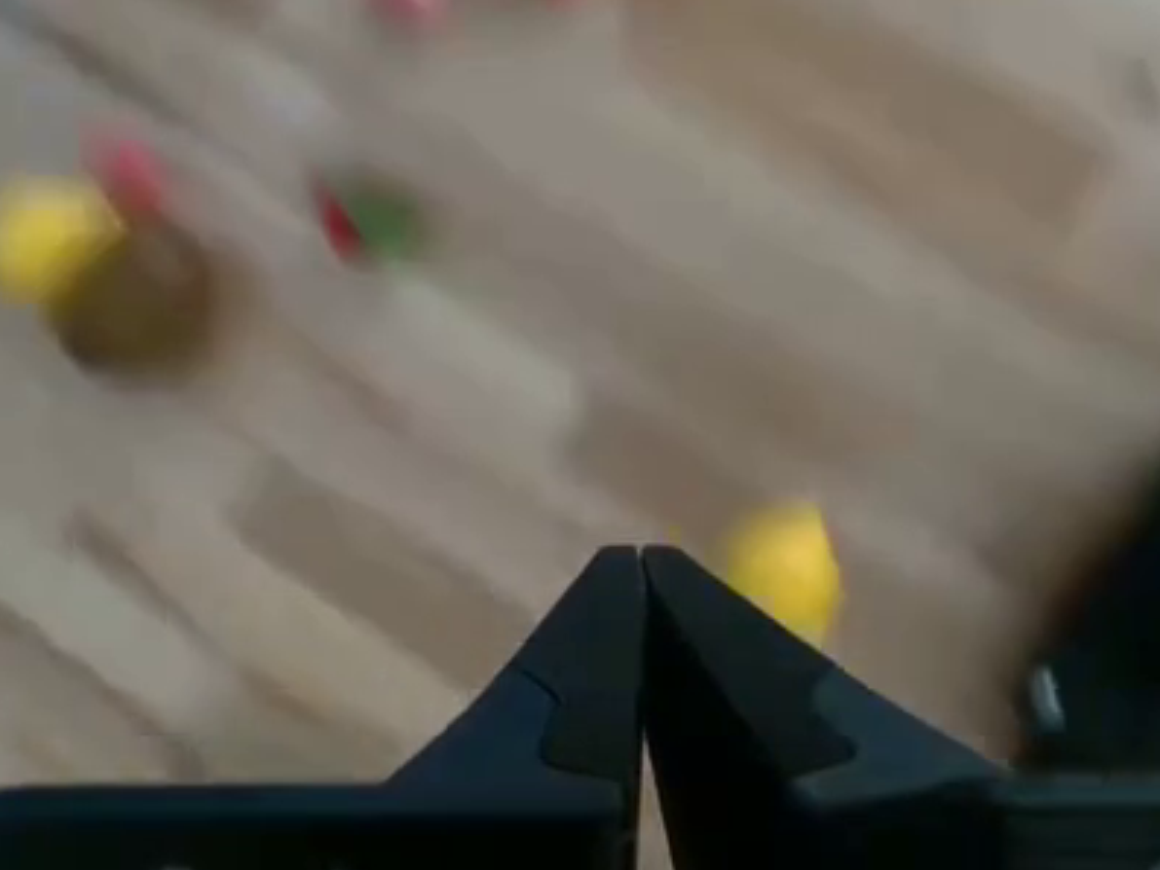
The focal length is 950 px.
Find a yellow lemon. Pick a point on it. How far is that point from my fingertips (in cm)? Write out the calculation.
Where the fingertips would meet: pixel (647, 587), depth ~ 10.9 cm
Yellow lemon: pixel (784, 567), depth ~ 32.9 cm
Forward = object depth - fingertip depth = 32.9 - 10.9 = 22.0 cm
Right of the fingertips ~ 6.9 cm
Down from the fingertips ~ 3.1 cm
Straight-line distance = sqrt(forward**2 + right**2 + down**2) = sqrt(22.0**2 + 6.9**2 + 3.1**2) = 23.3 cm
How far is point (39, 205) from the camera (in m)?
0.367
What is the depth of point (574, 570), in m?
0.367
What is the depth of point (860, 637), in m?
0.347
